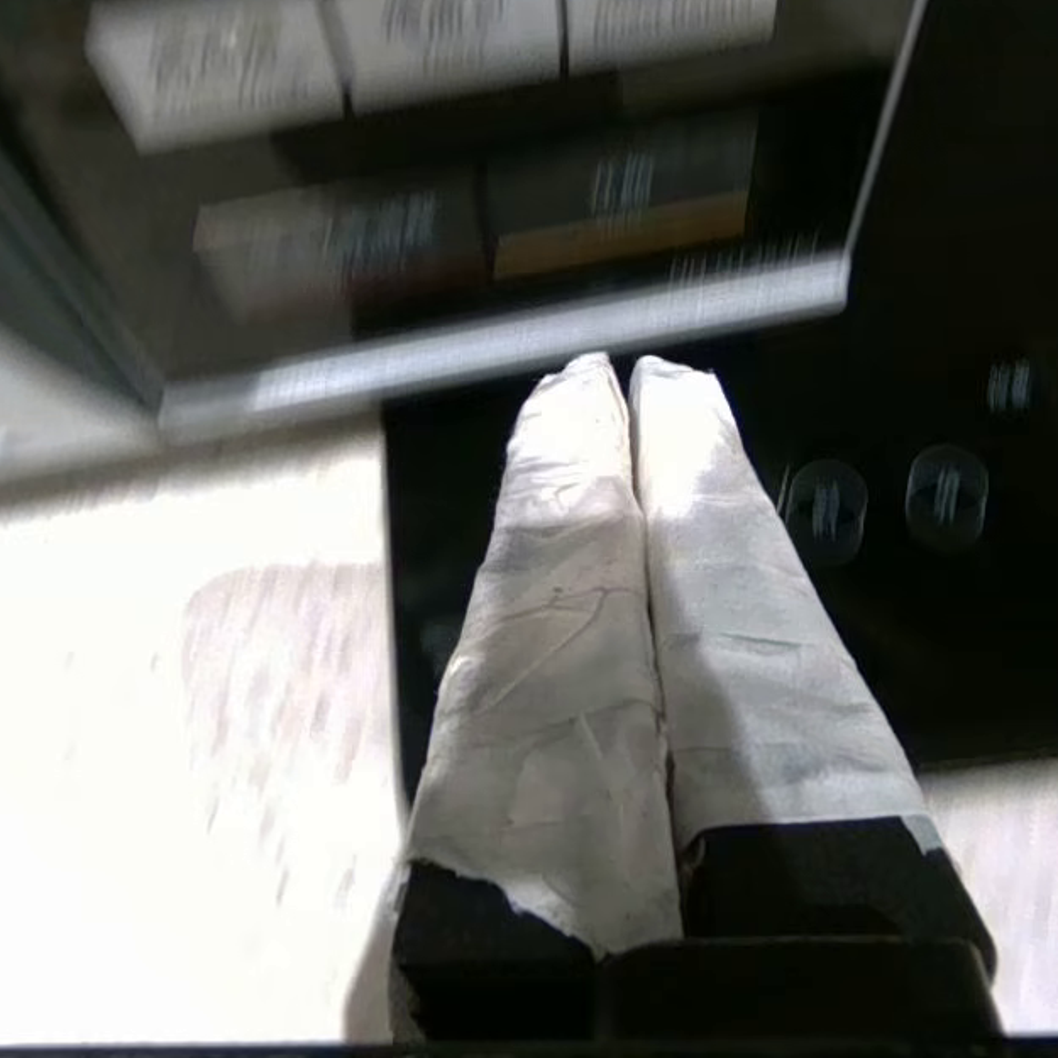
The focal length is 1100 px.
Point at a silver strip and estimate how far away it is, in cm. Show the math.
Position in the image: (330, 383)
Edge pixels: (160, 415), (847, 277)
Span in pixels = sqrt((847 - 160)^2 + (415 - 277)^2) = 701 px
Physical span: about 10.3 cm
Distance = focal length * physical span / span in pixels = 1100 * 10.3 / 701 = 16.2 cm
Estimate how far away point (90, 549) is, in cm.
19.4
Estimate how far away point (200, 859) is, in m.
0.169
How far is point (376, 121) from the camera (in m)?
0.120
